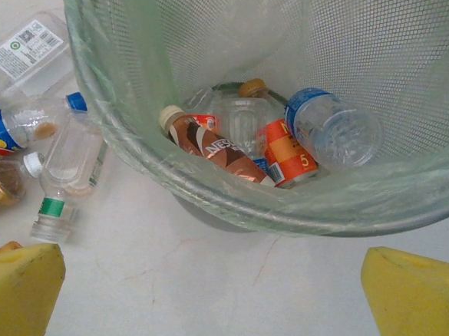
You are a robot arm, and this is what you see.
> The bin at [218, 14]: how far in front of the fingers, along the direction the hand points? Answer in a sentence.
For the fingertips to be even with the bin at [218, 14], the arm must advance 265 millimetres.
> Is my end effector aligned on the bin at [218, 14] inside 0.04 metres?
No
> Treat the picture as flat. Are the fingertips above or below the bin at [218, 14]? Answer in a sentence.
The fingertips appear below the bin at [218, 14] in the picture.
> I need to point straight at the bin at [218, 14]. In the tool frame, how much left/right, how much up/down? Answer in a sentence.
The sideways and vertical offset from the gripper's axis to the bin at [218, 14] is 6 millimetres to the right and 60 millimetres up.
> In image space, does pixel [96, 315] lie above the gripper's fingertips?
No.
